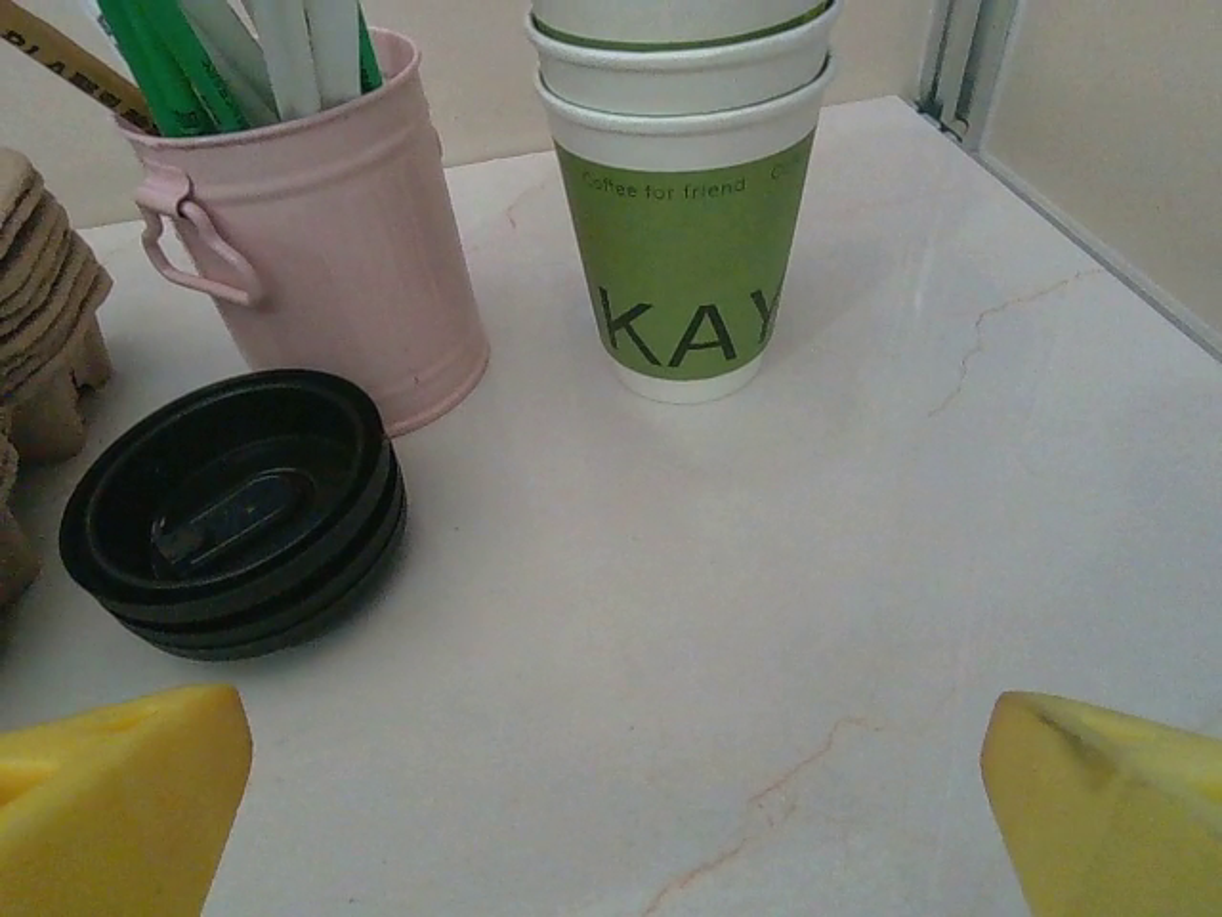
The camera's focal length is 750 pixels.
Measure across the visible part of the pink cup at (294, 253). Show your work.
Real size ≈ 9.0 cm
Endpoints: (178, 281), (453, 216)
Size in pixels = √((453 - 178)² + (281 - 216)²) = 283 px
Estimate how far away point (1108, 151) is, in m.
0.382
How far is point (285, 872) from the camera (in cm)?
17.6
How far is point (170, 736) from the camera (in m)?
0.079
